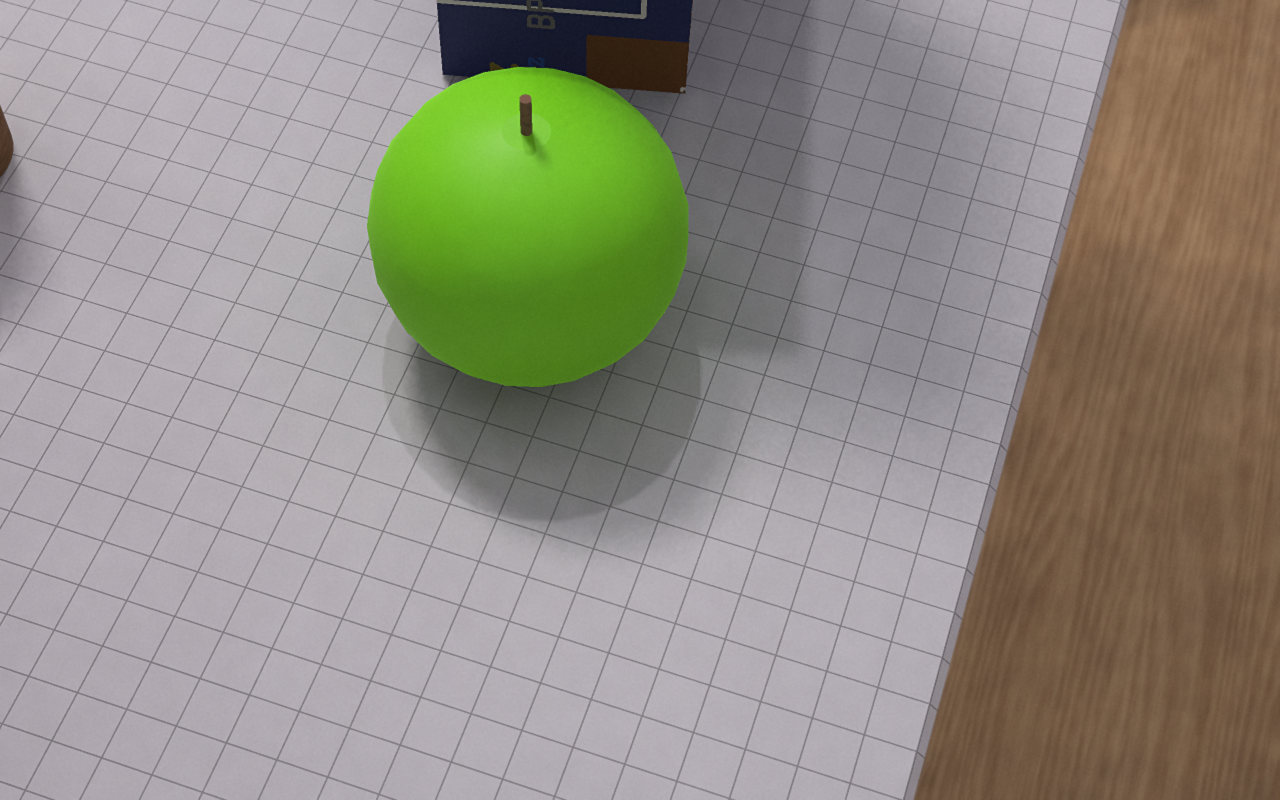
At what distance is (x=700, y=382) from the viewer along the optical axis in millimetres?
446

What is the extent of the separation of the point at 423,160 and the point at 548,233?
32mm

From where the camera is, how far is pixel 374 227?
16.29 inches

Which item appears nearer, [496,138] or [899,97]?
[496,138]

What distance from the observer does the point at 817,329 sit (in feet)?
1.492

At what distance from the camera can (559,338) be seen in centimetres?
40.4

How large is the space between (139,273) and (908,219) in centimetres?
18.7

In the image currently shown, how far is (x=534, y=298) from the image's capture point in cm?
39.7

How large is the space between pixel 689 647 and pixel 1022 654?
84.1 centimetres

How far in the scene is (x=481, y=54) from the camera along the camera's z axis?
485 millimetres

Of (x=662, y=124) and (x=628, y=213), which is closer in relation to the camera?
(x=628, y=213)

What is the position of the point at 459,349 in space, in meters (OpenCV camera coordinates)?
(-0.039, -0.011, 0.410)

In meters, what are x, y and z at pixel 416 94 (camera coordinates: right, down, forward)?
(-0.057, -0.078, 0.490)

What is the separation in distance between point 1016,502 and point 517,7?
863 mm

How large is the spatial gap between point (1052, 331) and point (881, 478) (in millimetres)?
943

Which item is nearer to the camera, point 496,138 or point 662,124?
point 496,138

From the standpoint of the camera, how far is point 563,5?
46.8cm

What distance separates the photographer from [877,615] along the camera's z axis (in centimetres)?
41.5

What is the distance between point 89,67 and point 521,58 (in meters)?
0.111

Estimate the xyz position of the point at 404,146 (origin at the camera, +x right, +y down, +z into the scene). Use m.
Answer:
(-0.050, -0.054, 0.409)

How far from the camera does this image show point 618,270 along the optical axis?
0.401 metres
